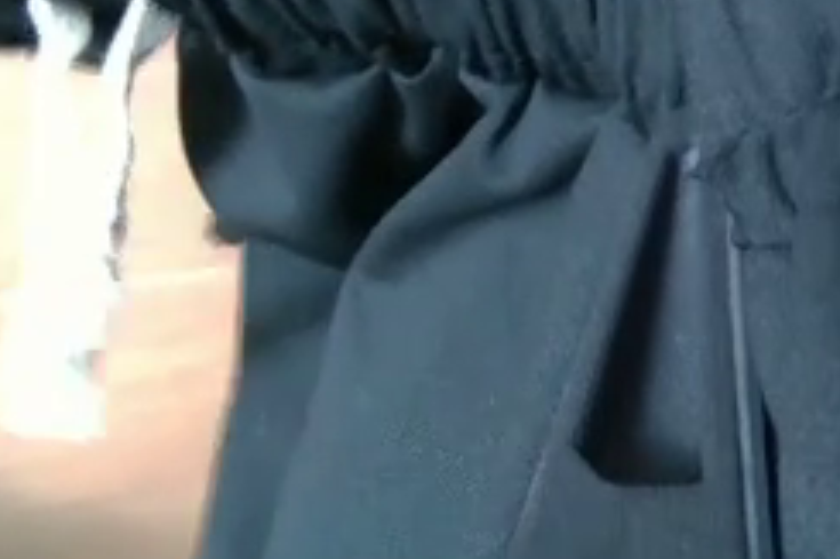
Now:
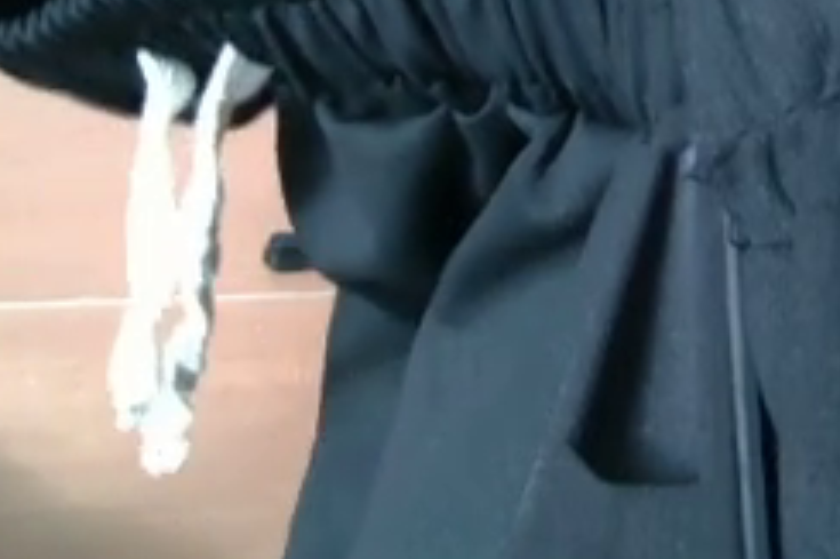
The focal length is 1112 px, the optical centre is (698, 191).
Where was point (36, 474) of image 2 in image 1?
out of view
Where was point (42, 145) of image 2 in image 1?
out of view
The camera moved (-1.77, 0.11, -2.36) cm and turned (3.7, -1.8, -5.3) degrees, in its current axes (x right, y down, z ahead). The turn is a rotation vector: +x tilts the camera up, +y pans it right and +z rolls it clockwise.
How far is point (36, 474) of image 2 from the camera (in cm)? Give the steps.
Match in image 1: out of view, so can't triangulate
Estimated depth ≈ 110.0 cm
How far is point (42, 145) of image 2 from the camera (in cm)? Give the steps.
Match in image 1: out of view, so can't triangulate
Estimated depth ≈ 128.3 cm
